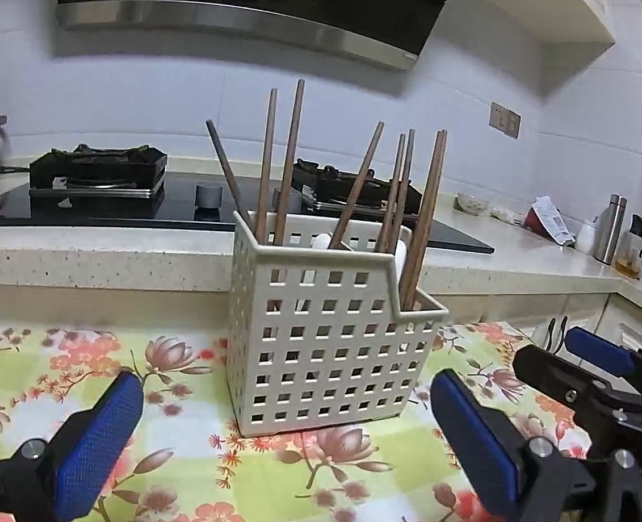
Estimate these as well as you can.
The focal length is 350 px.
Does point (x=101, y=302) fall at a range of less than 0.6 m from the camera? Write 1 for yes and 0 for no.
1
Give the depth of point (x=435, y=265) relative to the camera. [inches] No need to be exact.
16 in.
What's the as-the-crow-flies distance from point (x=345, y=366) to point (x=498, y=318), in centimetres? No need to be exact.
42 cm.
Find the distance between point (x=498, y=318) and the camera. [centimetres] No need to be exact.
53 cm.
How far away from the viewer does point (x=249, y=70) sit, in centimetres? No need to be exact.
78 cm.
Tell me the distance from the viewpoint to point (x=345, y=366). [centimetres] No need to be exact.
23 cm.
